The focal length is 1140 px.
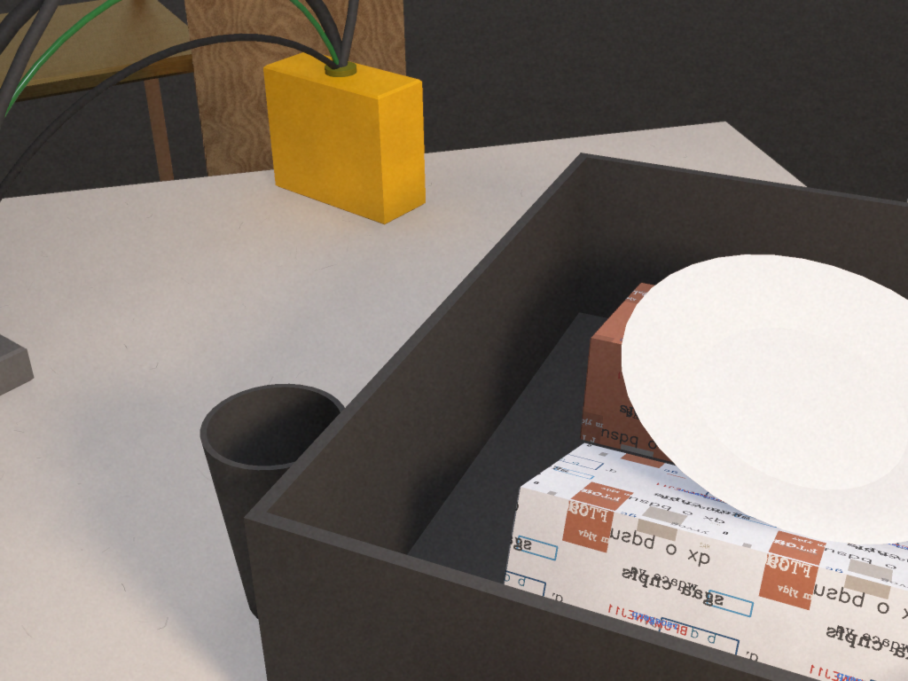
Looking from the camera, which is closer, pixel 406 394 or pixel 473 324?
pixel 406 394

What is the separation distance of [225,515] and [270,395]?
6.2cm

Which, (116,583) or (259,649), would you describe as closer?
(259,649)

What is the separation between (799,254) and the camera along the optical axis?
71.8 centimetres

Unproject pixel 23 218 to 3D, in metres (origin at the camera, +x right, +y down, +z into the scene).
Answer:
(-0.363, -0.103, 0.964)

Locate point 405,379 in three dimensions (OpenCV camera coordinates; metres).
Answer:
(-0.023, 0.018, 0.548)

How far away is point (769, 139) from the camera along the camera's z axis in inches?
106.91

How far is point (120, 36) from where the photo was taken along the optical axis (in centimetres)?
193.6

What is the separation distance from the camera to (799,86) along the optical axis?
9.940ft

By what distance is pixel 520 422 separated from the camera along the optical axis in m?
0.696

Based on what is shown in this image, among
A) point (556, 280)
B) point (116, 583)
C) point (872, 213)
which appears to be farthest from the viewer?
point (556, 280)

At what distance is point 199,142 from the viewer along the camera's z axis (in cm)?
275.7

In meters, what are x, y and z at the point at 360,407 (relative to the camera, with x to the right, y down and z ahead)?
(-0.042, 0.030, 0.508)

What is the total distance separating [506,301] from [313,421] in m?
0.157

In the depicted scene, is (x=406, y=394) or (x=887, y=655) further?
(x=406, y=394)

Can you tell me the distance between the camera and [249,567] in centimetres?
54.0

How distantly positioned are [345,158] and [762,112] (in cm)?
216.1

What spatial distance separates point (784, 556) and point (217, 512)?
1.047ft

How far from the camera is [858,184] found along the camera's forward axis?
248.6 cm

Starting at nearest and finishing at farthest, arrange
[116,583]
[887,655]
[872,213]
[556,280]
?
[887,655] < [116,583] < [872,213] < [556,280]

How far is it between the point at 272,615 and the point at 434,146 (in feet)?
7.590

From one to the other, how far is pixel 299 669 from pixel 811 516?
0.228 m

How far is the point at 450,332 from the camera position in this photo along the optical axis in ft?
1.930
